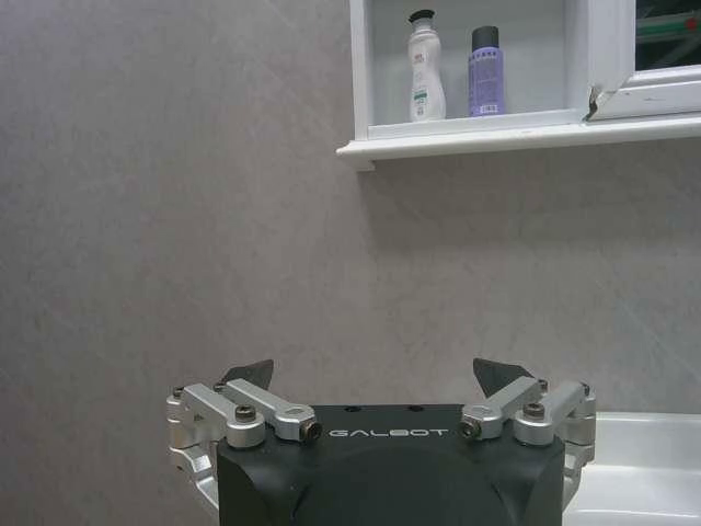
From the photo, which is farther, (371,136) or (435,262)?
(435,262)

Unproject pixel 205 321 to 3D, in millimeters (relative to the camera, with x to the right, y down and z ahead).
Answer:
(-253, 91, 744)

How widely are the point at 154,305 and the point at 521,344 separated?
24.23 inches

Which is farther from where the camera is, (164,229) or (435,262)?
(164,229)

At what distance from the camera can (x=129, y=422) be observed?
79.2 centimetres

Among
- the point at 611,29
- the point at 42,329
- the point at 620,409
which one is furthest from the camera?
the point at 42,329

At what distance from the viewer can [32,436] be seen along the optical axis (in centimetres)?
84.1

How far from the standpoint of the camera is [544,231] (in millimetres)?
619

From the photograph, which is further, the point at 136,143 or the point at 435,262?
the point at 136,143

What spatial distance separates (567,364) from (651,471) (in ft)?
0.57

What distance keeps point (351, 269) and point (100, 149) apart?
50.2cm

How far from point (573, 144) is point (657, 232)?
0.21 metres

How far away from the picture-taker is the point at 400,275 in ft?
2.19

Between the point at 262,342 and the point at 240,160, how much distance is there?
0.998 ft

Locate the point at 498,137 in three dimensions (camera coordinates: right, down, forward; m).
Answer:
(0.173, -0.155, 0.506)

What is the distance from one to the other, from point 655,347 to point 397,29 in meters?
0.59

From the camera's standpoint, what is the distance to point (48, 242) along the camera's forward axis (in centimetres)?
80.0

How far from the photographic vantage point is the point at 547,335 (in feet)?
2.06

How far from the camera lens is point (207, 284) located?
0.74 metres

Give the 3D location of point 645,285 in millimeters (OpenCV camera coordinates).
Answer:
(410, 23, 597)

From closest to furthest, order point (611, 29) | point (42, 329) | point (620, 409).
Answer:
point (611, 29) < point (620, 409) < point (42, 329)

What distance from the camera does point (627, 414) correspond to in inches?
23.87

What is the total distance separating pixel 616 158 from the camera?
592 mm
